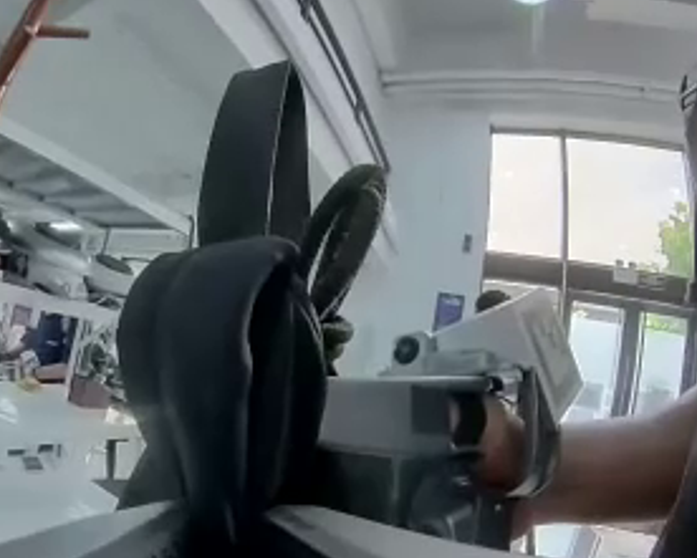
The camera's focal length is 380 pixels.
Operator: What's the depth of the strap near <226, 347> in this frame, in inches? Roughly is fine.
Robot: 4
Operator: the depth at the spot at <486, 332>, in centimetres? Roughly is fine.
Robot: 22
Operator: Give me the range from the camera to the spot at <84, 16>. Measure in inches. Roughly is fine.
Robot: 59
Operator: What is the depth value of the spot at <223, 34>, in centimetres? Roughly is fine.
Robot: 154
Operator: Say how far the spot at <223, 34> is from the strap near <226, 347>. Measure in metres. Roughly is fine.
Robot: 1.90
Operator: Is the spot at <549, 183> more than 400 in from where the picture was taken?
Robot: No
